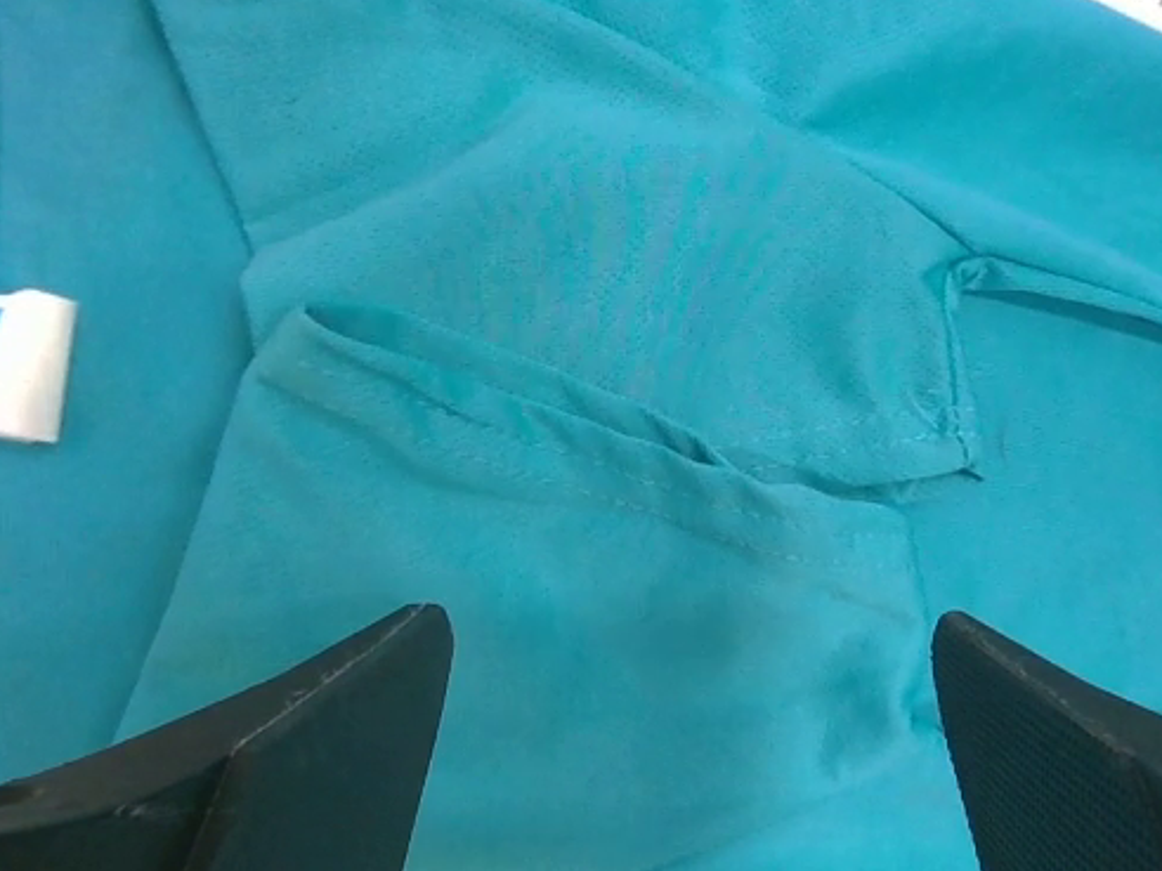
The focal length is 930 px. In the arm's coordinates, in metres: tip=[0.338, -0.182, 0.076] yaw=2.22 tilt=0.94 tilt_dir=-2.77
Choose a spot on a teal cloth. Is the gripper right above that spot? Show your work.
Teal cloth: pixel (735, 310)
Where the gripper would land: (601, 607)
Offset right in the picture: about 0.027 m
Offset up in the picture: about 0.064 m
Picture right, in the arm's axes = (cos(yaw), sin(yaw)) = (cos(2.22), sin(2.22)) = (-0.605, 0.797)
Picture up, in the arm's axes = (-sin(yaw), cos(yaw)) = (-0.797, -0.605)
Move = offset right * picture right + offset up * picture up = 0.027 * (-0.605, 0.797) + 0.064 * (-0.797, -0.605) = (-0.067, -0.017) m
New position = tip + move = (0.338, -0.182) + (-0.067, -0.017) = (0.271, -0.199) m
Length of the move = sqrt((-0.067)^2 + (-0.017)^2) = 0.069 m
Lined up (within 0.02 m)? 0.069 >= 0.02, so no
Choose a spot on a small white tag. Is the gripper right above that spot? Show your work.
Small white tag: pixel (27, 359)
Where the gripper would land: (601, 607)
Offset right in the picture: about -0.105 m
Offset up in the picture: about 0.046 m
Picture right, in the arm's axes = (cos(yaw), sin(yaw)) = (cos(2.22), sin(2.22)) = (-0.605, 0.797)
Picture up, in the arm's axes = (-sin(yaw), cos(yaw)) = (-0.797, -0.605)
Move = offset right * picture right + offset up * picture up = -0.105 * (-0.605, 0.797) + 0.046 * (-0.797, -0.605) = (0.027, -0.112) m
New position = tip + move = (0.338, -0.182) + (0.027, -0.112) = (0.365, -0.294) m
Length of the move = sqrt(0.027^2 + (-0.112)^2) = 0.115 m
Lined up (within 0.02 m)? 0.115 >= 0.02, so no
